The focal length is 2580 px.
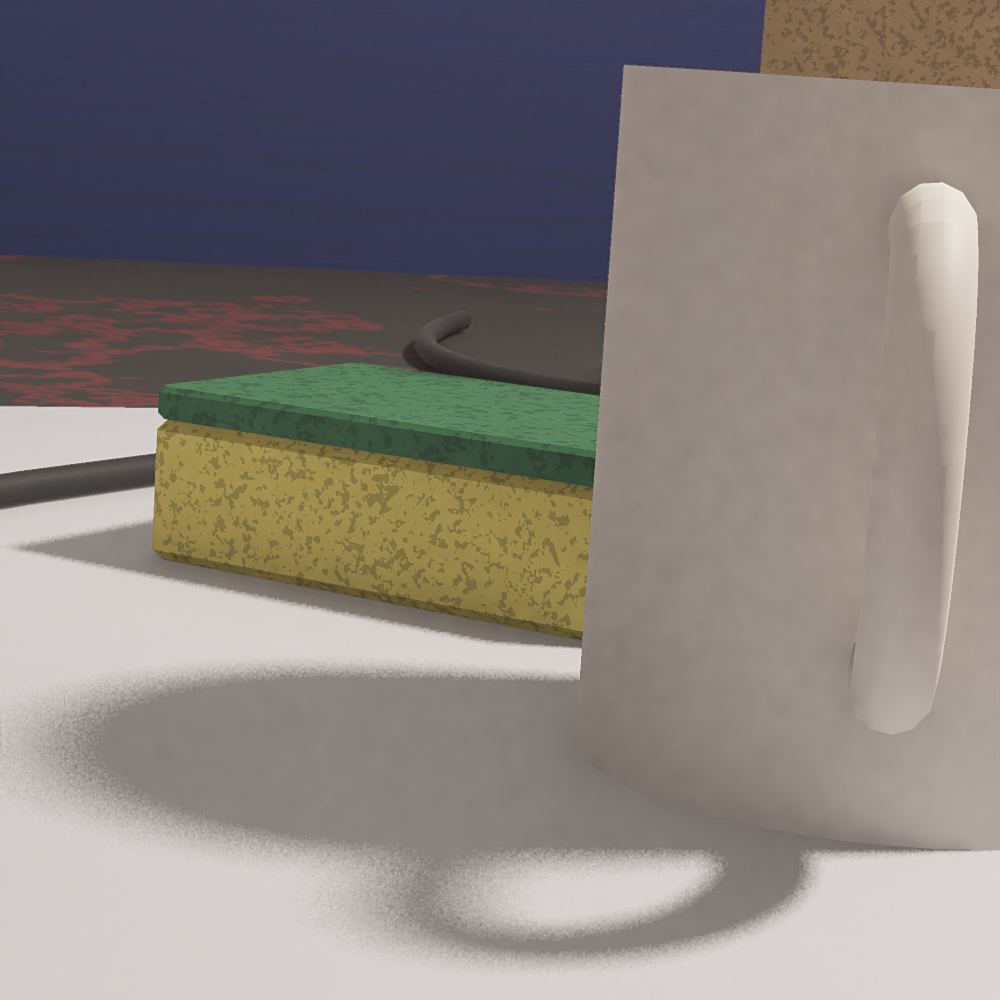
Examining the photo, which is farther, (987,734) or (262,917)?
(987,734)

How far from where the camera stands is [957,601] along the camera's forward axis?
0.32 m

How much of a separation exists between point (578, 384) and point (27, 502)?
0.24 m

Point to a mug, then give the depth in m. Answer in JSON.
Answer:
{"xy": [787, 458], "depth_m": 0.319}

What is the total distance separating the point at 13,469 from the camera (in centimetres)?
55.6

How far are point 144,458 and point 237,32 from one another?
587 mm

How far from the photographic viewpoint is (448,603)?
437 mm

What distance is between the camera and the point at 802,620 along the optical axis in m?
0.32

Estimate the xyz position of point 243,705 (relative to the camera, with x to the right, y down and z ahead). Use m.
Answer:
(-0.037, 0.029, 0.371)

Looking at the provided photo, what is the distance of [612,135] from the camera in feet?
3.75

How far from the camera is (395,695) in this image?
382 millimetres

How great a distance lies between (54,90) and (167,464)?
0.65 meters

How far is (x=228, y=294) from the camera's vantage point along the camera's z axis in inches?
38.70

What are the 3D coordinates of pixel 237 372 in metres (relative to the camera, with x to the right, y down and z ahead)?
(-0.076, -0.037, 0.752)

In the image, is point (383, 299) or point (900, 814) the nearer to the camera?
point (900, 814)

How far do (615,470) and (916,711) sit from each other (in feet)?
0.21

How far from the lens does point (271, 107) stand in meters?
1.11

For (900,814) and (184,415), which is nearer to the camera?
(900,814)
